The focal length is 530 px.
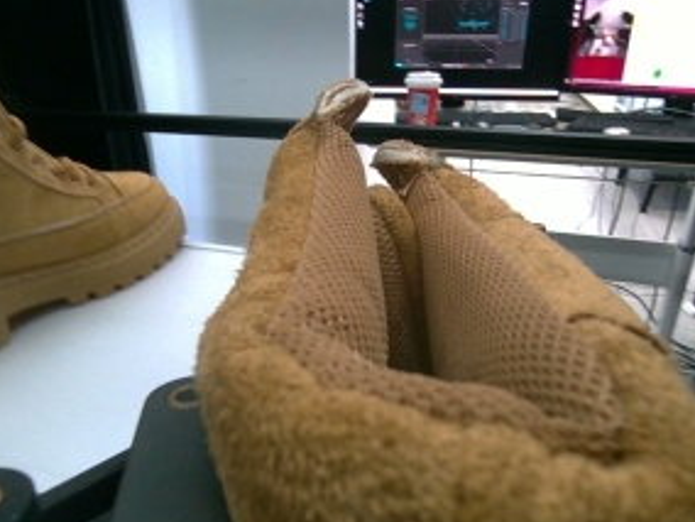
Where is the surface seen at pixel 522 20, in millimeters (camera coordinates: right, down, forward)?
(486, -664, 1478)

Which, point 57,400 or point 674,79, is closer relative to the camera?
point 57,400

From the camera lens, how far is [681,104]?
1393 mm

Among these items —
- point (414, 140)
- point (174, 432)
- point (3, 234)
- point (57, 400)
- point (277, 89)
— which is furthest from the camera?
point (277, 89)

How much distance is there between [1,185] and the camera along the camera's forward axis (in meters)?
0.289

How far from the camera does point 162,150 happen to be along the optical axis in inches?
72.99

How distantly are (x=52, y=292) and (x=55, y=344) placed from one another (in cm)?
4.1

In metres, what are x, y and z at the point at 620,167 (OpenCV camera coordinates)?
(0.502, -0.171, 0.972)

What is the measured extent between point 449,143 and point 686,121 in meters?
0.749

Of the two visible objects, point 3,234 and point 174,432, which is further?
point 3,234

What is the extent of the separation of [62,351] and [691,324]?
2.099 m

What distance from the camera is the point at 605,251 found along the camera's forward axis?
162.1 centimetres

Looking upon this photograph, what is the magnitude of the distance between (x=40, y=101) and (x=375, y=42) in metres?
0.908

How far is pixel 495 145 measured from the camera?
1.009 metres

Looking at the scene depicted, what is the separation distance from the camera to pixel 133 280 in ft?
1.275

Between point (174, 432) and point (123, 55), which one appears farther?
point (123, 55)

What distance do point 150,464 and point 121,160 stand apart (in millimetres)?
1495

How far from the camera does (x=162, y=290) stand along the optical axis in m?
0.377

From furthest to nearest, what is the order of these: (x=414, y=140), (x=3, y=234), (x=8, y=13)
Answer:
(x=8, y=13) > (x=414, y=140) > (x=3, y=234)

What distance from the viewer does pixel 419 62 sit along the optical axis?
1.557 meters

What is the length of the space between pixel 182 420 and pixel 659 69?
5.366 ft

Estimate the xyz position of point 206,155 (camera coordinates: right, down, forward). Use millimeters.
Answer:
(-481, -360, 1837)

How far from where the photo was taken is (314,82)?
163.3 centimetres
